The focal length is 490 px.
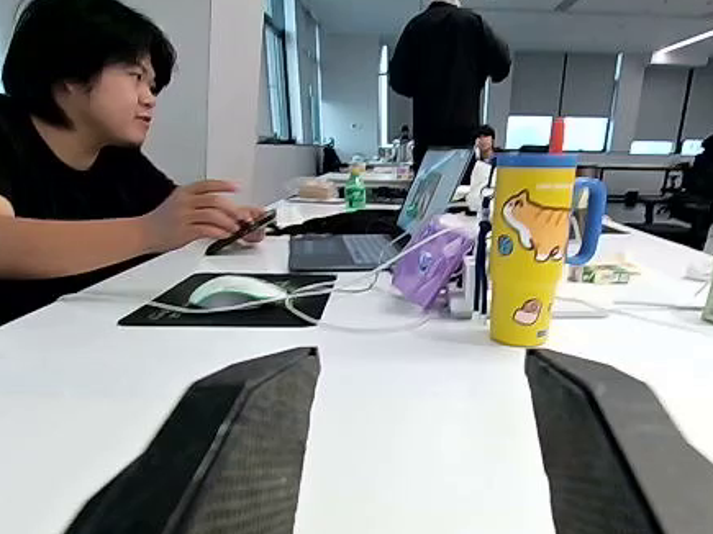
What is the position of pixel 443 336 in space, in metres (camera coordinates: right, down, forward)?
(0.101, 0.081, 0.566)

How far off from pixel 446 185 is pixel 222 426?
90.0cm

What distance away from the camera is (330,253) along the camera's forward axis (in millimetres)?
1003

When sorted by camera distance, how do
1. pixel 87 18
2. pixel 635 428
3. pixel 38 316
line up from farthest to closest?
pixel 87 18
pixel 38 316
pixel 635 428

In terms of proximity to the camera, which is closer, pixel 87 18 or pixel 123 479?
pixel 123 479

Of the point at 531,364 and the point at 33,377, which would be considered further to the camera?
the point at 33,377

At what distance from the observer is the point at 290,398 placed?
0.084 metres

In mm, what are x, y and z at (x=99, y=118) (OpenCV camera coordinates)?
(-436, -248, 954)

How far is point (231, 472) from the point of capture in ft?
0.205

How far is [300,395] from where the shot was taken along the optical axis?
0.290ft

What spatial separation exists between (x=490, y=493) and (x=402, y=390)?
0.151m

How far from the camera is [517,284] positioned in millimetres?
519

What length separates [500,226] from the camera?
52.1 cm

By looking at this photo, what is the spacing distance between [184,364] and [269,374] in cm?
46.3

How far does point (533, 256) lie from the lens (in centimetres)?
50.5

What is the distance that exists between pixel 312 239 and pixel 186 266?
0.912 ft

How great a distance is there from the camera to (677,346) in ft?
1.707

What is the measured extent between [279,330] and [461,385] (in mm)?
248

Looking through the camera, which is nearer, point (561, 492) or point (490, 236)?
point (561, 492)

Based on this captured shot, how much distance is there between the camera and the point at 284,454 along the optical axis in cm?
8.1

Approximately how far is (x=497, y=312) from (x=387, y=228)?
2.266 ft

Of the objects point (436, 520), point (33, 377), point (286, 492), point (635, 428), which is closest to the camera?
point (635, 428)

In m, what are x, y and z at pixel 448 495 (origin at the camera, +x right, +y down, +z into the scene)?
(0.057, 0.143, 0.292)
